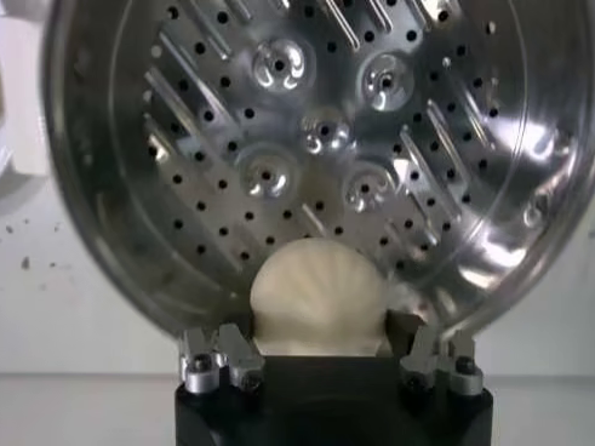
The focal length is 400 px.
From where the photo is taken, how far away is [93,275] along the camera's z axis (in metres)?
0.458

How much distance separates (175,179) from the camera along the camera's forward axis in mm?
281

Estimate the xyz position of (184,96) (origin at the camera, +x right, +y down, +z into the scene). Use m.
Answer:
(-0.074, -0.083, 0.262)

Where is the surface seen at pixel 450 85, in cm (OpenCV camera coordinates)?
(10.4, -9.3, 26.8)

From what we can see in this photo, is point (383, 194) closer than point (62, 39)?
No

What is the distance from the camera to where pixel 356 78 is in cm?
26.3

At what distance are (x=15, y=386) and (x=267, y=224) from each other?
1.377ft

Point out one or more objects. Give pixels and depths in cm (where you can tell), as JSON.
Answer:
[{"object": "pleated bun", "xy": [318, 295]}, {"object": "perforated tray", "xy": [327, 133], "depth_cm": 27.3}]

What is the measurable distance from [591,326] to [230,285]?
20.27 inches

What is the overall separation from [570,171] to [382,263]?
13.6 centimetres

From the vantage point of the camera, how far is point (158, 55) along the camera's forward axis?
0.251 m

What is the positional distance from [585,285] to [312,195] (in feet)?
1.410

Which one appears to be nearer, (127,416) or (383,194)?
(383,194)

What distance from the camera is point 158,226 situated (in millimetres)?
271

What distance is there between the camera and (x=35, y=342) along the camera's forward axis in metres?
0.483

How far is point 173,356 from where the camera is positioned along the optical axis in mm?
501

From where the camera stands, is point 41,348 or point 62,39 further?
point 41,348

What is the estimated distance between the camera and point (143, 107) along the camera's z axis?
0.260m
